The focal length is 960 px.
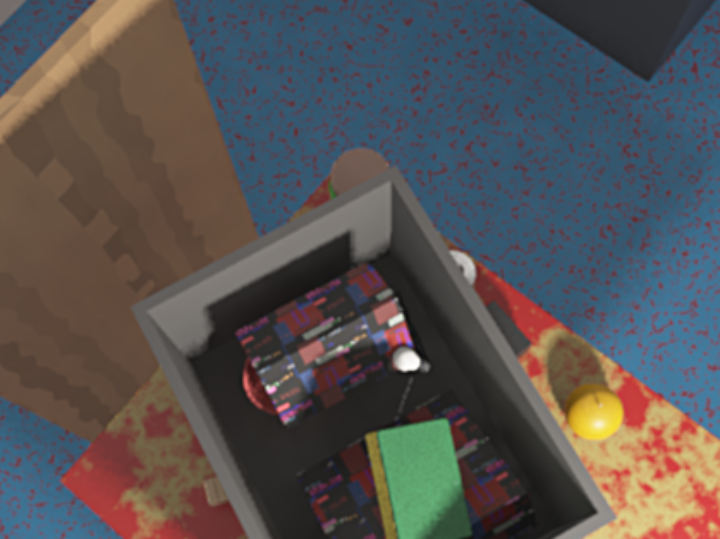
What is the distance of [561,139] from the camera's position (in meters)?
2.235

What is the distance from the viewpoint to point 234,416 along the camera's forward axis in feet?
3.648

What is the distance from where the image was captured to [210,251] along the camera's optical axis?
1814mm

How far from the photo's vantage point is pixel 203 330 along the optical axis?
1.063 meters

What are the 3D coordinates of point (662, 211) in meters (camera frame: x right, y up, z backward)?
(0.675, 0.127, -2.171)

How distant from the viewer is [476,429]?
101.1 cm

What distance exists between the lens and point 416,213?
955 mm

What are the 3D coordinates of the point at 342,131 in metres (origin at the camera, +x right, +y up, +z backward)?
(-0.041, 0.322, -2.258)

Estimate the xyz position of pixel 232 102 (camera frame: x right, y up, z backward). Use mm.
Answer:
(-303, 397, -2290)

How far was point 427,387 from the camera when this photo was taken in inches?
44.00

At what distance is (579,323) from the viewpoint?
2.093 meters

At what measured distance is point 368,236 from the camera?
107.6 centimetres
